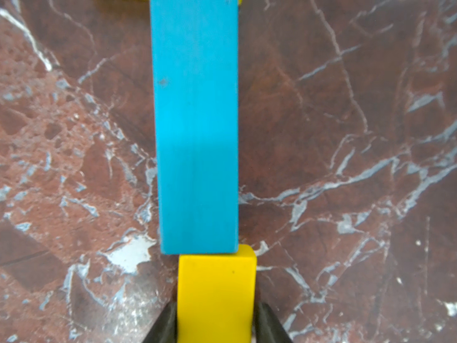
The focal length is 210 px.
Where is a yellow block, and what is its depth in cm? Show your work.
Position in the image: (215, 304)
Endpoints: (177, 310), (252, 312)
Size in the image = √((252 - 177)² + (312 - 310)²) = 75 px
Actual size ≈ 2.9 cm
Depth = focal length · actual size / size in the image = 210 · 2.9 / 75 = 8.1 cm
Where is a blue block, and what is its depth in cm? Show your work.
Position in the image: (194, 26)
Endpoints: (155, 127), (237, 126)
Size in the image = √((237 - 155)² + (127 - 126)²) = 82 px
Actual size ≈ 2.9 cm
Depth = focal length · actual size / size in the image = 210 · 2.9 / 82 = 7.4 cm
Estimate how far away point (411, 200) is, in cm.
9.7
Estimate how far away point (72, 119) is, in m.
0.09
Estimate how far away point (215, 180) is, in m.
0.08
